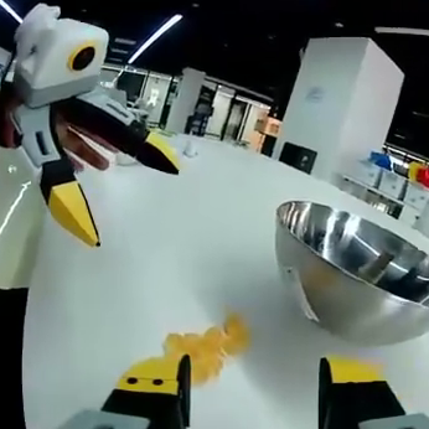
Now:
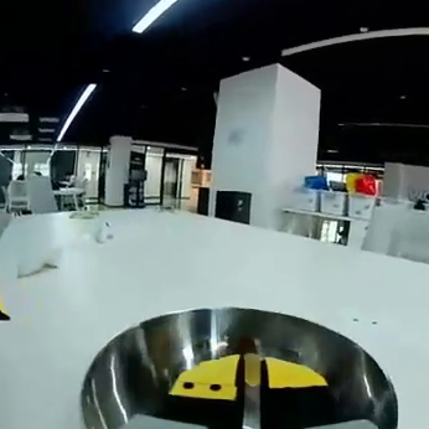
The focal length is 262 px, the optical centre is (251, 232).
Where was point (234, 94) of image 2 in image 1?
[321, 56]
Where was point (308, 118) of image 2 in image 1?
[387, 98]
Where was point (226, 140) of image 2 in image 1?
[304, 97]
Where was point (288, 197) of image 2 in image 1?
[351, 166]
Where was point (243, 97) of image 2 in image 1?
[329, 60]
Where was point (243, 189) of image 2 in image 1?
[310, 146]
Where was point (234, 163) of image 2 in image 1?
[308, 120]
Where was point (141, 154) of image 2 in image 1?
[212, 91]
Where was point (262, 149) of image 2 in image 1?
[337, 114]
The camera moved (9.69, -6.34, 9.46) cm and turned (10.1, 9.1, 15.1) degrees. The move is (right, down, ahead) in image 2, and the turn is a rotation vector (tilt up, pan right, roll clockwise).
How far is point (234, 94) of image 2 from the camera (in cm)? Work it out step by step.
In image 1: (321, 56)
Lens distortion: too large to triangulate
Depth ≈ 310.2 cm
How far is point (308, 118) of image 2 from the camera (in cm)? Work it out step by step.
In image 1: (387, 98)
Lens distortion: too large to triangulate
Depth ≈ 322.1 cm
